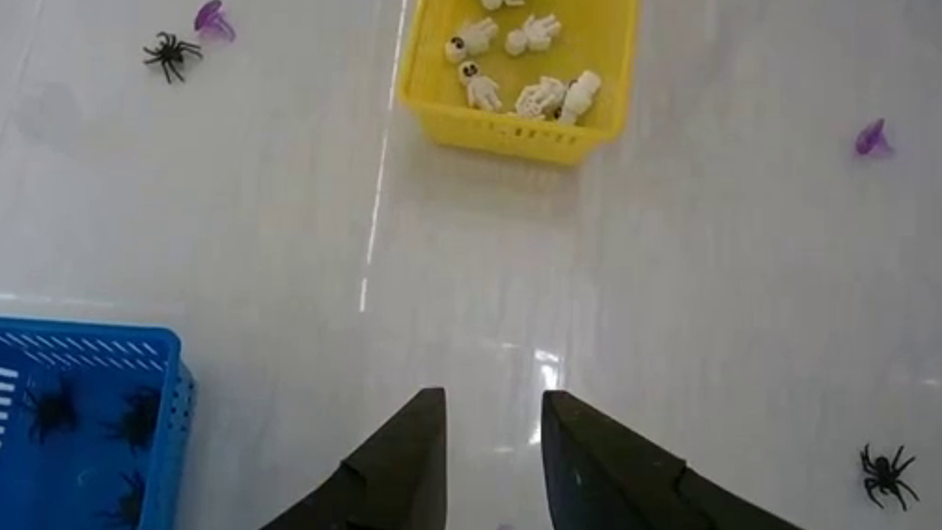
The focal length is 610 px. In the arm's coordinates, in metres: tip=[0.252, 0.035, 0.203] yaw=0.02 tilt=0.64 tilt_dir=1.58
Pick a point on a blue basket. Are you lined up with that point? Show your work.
Blue basket: pixel (8, 443)
Where the gripper would land if lowered straight down: (461, 463)
Gap right in the picture ~ -0.226 m
Gap up in the picture ~ 0.011 m
Picture right, in the arm's axes = (cos(yaw), sin(yaw)) = (cos(0.02), sin(0.02)) = (1.000, 0.020)
Picture up, in the arm's axes = (-sin(yaw), cos(yaw)) = (-0.020, 1.000)
Move = gap right * picture right + gap up * picture up = -0.226 * (1.000, 0.020) + 0.011 * (-0.020, 1.000) = (-0.226, 0.006) m
New position = tip + move = (0.252, 0.035) + (-0.226, 0.006) = (0.026, 0.041) m
Length of the move = sqrt((-0.226)**2 + 0.006**2) = 0.226 m
Lined up (within 0.02 m)? 0.226 >= 0.02, so no
